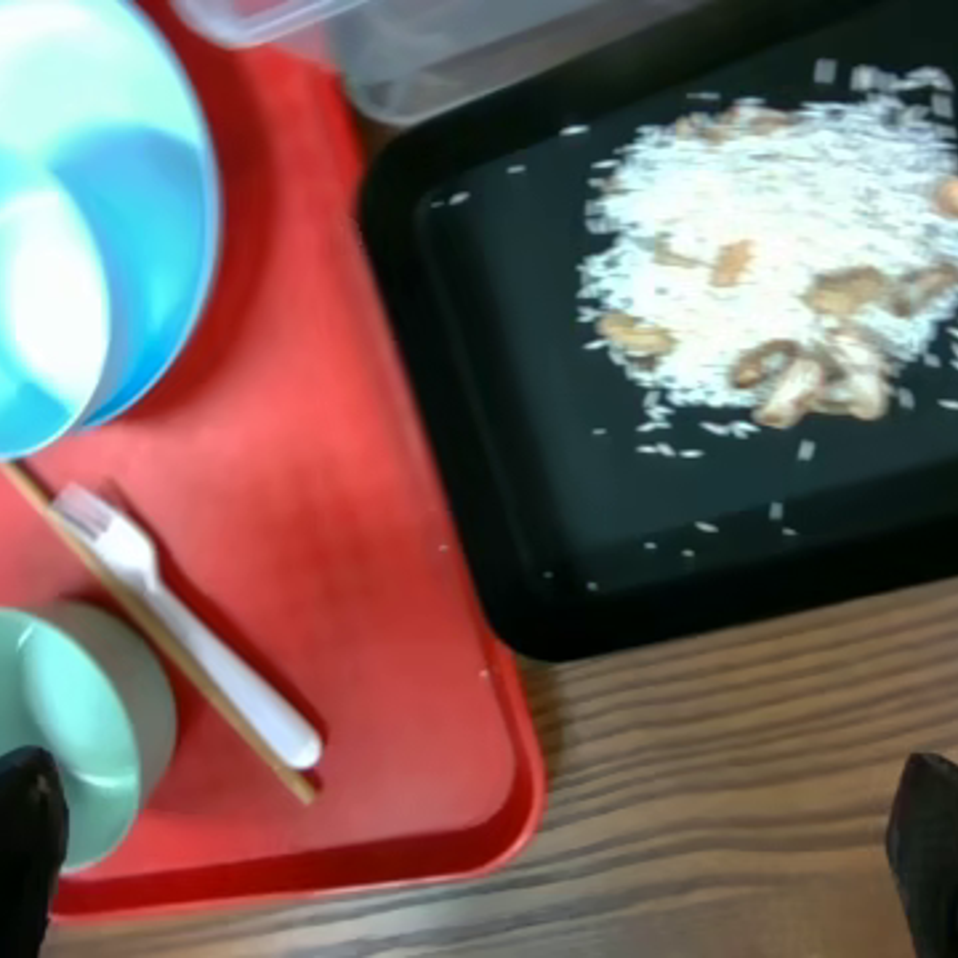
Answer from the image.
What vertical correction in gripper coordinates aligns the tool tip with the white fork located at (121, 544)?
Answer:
The gripper should go 11.2 cm down.
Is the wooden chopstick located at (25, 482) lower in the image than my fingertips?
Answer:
Nope.
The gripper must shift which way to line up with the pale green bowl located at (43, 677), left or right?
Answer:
Pretty sure it's left.
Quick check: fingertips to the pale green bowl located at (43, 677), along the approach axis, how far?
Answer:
25.6 cm or so.
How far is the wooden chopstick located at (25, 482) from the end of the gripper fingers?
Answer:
35.2 cm away.
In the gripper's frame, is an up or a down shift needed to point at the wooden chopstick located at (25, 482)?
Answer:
Shift down.
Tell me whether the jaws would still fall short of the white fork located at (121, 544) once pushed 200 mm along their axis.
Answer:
Yep.
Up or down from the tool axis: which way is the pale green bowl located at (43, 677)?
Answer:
It's down in the gripper's frame.
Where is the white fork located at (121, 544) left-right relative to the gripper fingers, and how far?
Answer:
Probably 15.7 cm to the left.
